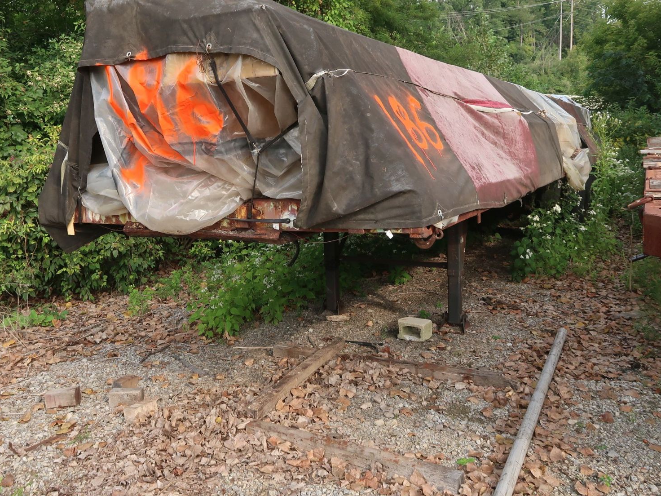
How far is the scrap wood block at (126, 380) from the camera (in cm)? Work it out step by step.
Edge pixels: (112, 381), (140, 380)
Physical span ≈ 22.5 cm
Apparent span = sqrt((140 - 112)^2 + (381 - 380)^2) = 28 px
Focal length ≈ 600 px
Distance from the camera = focal length * physical span / apparent span = 600 * 22.5 / 28 = 482.1 cm
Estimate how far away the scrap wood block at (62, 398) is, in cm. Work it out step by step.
Edge pixels: (44, 400), (81, 395)
Physical span ≈ 28.5 cm
Apparent span = sqrt((81 - 44)^2 + (400 - 395)^2) = 37 px
Distance from the camera = focal length * physical span / apparent span = 600 * 28.5 / 37 = 462.2 cm
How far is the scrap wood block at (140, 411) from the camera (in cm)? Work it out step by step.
Edge pixels: (124, 416), (157, 408)
Physical span ≈ 25.0 cm
Apparent span = sqrt((157 - 124)^2 + (416 - 408)^2) = 34 px
Distance from the camera = focal length * physical span / apparent span = 600 * 25.0 / 34 = 441.2 cm
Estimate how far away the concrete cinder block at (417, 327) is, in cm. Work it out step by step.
Edge pixels: (398, 327), (432, 330)
Physical span ≈ 33.2 cm
Apparent span = sqrt((432 - 398)^2 + (330 - 327)^2) = 34 px
Distance from the camera = focal length * physical span / apparent span = 600 * 33.2 / 34 = 585.9 cm
